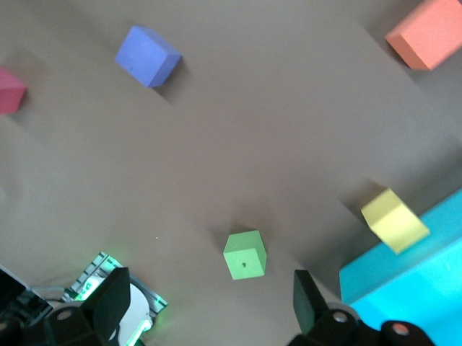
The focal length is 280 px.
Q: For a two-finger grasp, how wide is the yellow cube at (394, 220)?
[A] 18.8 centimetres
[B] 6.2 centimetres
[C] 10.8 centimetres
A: [B]
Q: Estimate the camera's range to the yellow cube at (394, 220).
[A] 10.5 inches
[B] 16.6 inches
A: [B]
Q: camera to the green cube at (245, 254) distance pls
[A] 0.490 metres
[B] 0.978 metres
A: [A]
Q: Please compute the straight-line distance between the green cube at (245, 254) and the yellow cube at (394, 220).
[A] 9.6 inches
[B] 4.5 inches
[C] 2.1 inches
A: [A]
